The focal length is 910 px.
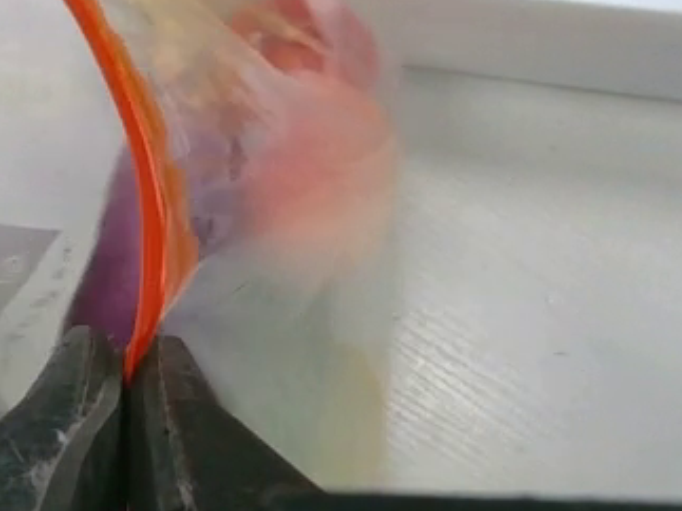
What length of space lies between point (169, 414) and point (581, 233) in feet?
1.231

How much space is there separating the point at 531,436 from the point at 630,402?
4.4 cm

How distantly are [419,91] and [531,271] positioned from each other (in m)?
0.103

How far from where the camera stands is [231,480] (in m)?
0.083

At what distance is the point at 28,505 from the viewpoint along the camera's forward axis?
7.2 centimetres

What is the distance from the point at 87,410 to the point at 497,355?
35.5cm

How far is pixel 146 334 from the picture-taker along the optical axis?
130mm

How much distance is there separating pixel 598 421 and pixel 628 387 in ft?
0.065

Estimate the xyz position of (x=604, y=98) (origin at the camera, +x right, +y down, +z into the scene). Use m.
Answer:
(0.121, -0.075, 0.466)

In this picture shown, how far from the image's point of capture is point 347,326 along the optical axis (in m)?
0.427

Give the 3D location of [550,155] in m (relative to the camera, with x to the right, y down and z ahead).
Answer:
(0.095, -0.048, 0.461)

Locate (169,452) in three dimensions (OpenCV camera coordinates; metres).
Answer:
(-0.017, 0.019, 0.089)

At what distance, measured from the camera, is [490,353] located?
17.33 inches

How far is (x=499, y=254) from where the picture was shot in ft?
1.479

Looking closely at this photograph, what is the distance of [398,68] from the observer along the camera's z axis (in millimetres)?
468

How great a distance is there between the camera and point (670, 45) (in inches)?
15.13

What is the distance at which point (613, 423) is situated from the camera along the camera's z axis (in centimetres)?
43.1
